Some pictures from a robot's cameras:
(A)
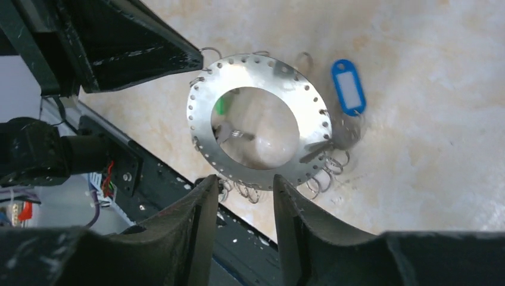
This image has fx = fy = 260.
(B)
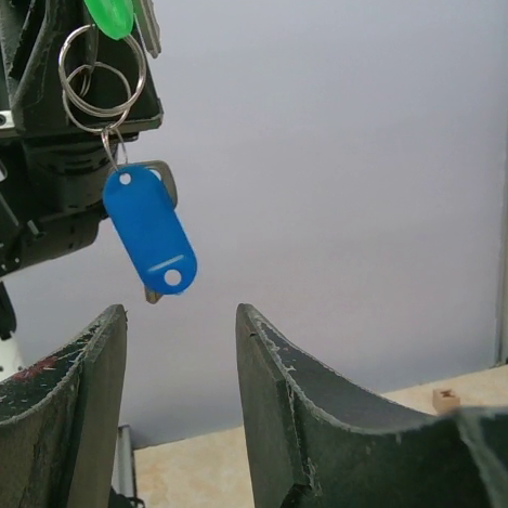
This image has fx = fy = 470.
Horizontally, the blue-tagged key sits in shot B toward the left.
